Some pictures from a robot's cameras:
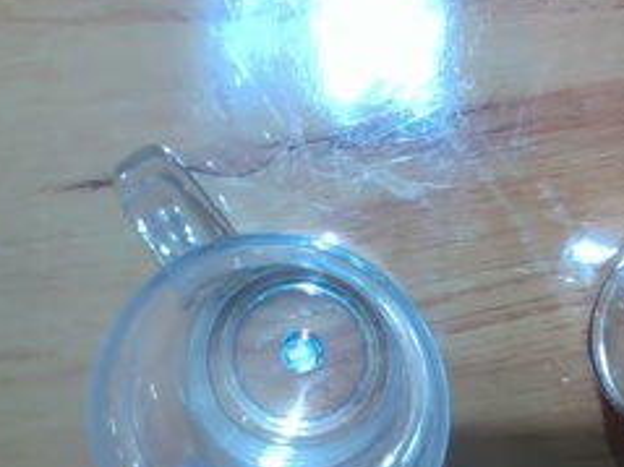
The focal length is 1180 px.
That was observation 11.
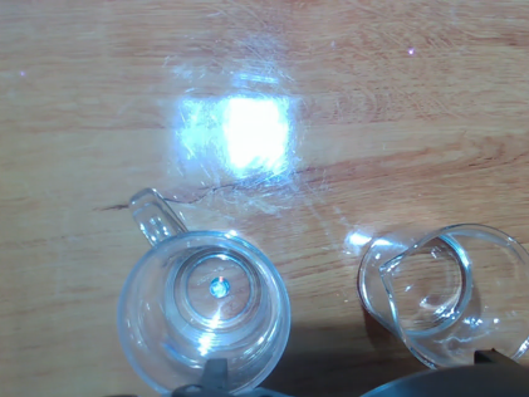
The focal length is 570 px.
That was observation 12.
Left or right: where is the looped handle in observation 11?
left
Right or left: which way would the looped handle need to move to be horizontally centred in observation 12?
right
